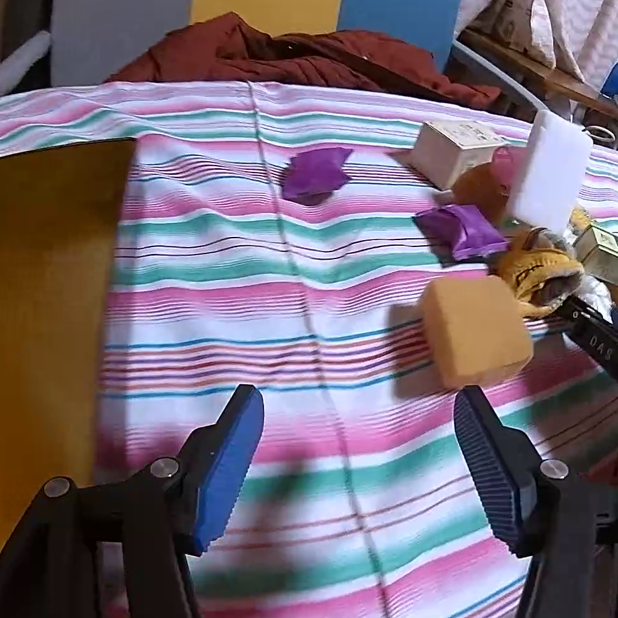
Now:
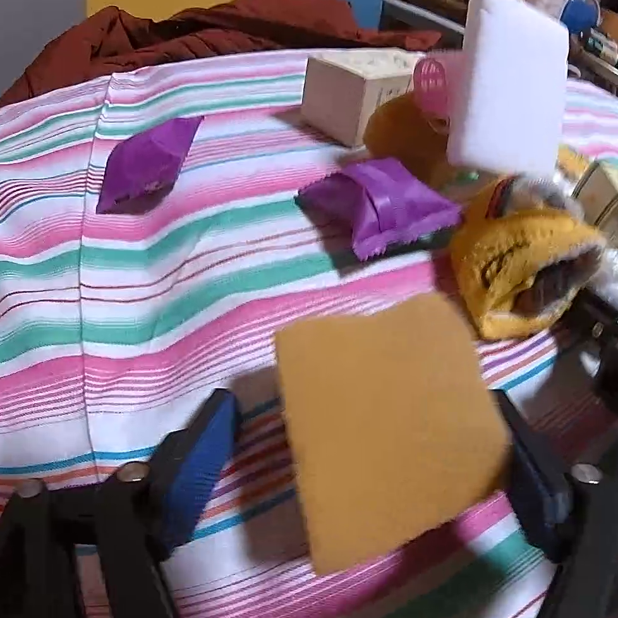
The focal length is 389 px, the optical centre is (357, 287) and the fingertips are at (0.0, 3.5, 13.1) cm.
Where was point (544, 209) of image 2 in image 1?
[553, 249]
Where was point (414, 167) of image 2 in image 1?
[486, 213]
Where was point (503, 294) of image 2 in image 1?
[526, 290]
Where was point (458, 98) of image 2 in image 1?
[519, 179]
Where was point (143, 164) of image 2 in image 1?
[327, 176]
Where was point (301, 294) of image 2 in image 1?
[424, 272]
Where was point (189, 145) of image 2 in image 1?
[342, 166]
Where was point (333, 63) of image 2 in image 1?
[440, 131]
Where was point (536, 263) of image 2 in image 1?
[545, 275]
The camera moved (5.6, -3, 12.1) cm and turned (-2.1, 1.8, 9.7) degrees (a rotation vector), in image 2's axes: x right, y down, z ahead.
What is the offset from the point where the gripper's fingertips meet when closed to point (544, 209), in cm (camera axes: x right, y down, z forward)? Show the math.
Same point in image 1: (553, 249)
Lens distortion: too large to triangulate
Depth by eye ~ 13.8 cm
Right of the camera ~ 7.3 cm
Down from the camera ~ -3.1 cm
Offset = (right, down, depth) - fingertips = (7.3, -3.1, 13.8) - (0.0, 3.5, 13.1) = (7.3, -6.6, 0.7) cm
Between the fingers? no
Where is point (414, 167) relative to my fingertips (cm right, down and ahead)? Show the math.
Same point in image 1: (486, 213)
Lens distortion: too large to triangulate
Depth by eye ~ 19.6 cm
Right of the camera ~ 3.0 cm
Down from the camera ~ -6.3 cm
Offset = (right, down, depth) - fingertips = (3.0, -6.3, 19.6) - (0.0, 3.5, 13.1) = (3.0, -9.8, 6.5) cm
Between the fingers? no
